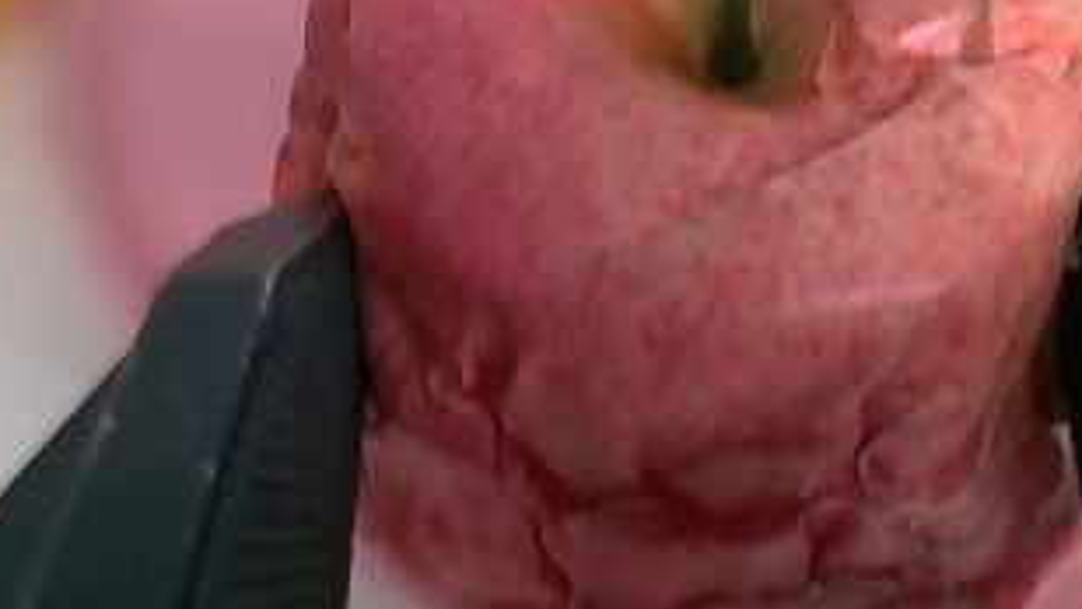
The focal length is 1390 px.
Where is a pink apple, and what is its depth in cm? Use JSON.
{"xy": [719, 183], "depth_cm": 7.9}
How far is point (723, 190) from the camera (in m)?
0.079
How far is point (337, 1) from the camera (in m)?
0.093
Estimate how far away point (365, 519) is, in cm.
9.8
